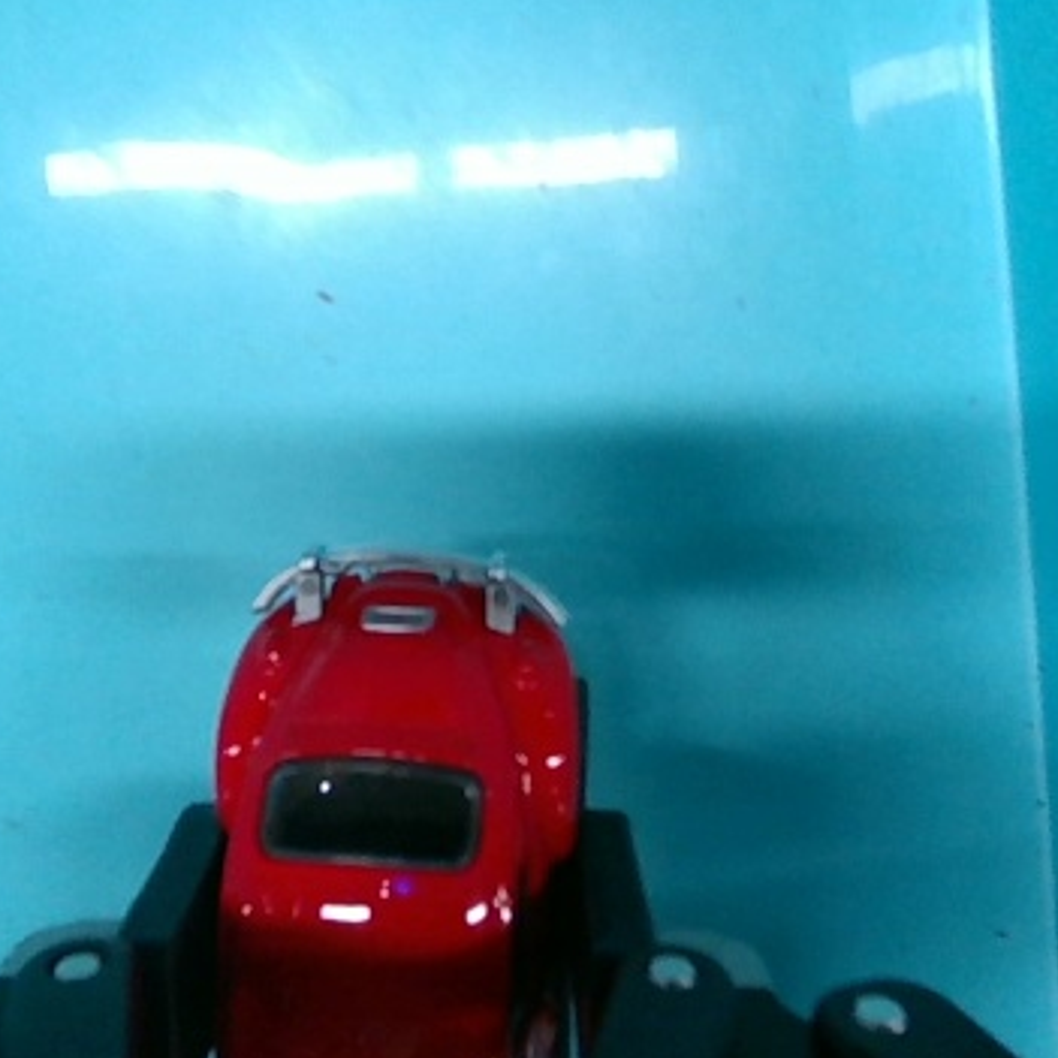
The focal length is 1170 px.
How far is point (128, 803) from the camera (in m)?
0.20
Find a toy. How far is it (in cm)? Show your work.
Pixel: (402, 845)
Opposite edges: (227, 862), (562, 862)
Size in the image = 562 − 227 = 335 px
Actual size ≈ 3.8 cm
Depth = focal length × actual size / size in the image = 1170 × 3.8 / 335 = 13.3 cm
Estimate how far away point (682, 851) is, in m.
0.20
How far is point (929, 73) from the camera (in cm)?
18.0
